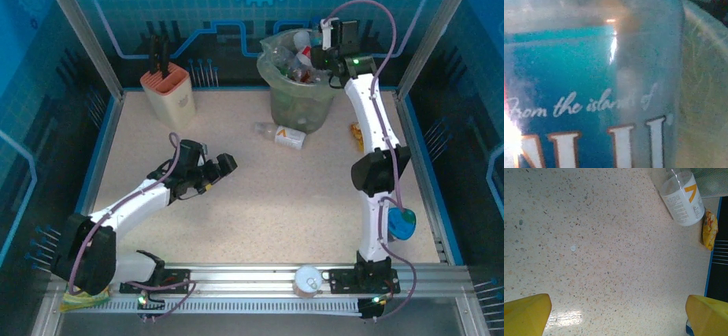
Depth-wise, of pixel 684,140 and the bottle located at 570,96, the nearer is the bottle located at 570,96.
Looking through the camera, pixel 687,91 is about 20.0 centimetres away.
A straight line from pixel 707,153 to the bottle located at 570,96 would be 14.9 centimetres long.
